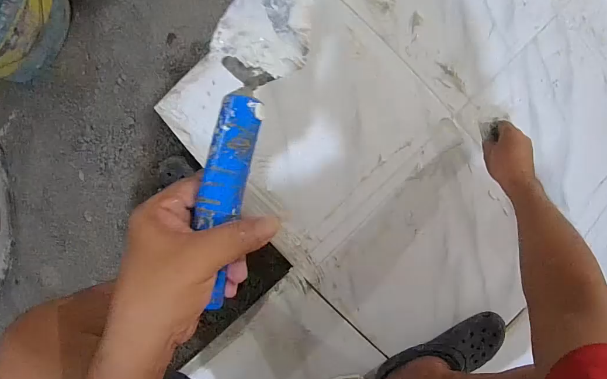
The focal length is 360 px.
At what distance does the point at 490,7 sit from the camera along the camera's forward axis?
59.5 cm

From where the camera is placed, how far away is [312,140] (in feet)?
2.061

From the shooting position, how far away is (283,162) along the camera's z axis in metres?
0.631

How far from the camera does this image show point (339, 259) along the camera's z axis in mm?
631

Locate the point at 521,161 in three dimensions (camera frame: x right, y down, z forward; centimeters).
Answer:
(30.4, -4.0, 44.0)

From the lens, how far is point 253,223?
237 millimetres

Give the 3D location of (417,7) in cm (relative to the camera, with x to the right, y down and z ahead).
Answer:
(21.0, -34.8, 60.2)

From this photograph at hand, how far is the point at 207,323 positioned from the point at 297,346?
18.5 cm

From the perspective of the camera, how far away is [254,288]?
25.61 inches

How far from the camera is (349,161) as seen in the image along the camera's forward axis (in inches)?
24.70

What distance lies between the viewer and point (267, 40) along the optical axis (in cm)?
28.9

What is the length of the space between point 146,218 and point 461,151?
1.841 ft

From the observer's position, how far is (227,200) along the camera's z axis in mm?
237

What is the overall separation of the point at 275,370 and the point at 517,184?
1.784ft

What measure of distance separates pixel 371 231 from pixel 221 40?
1.439 feet

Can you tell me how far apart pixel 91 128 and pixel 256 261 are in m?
0.455

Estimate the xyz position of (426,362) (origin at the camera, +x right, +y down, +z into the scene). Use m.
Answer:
(0.209, 0.303, 0.553)
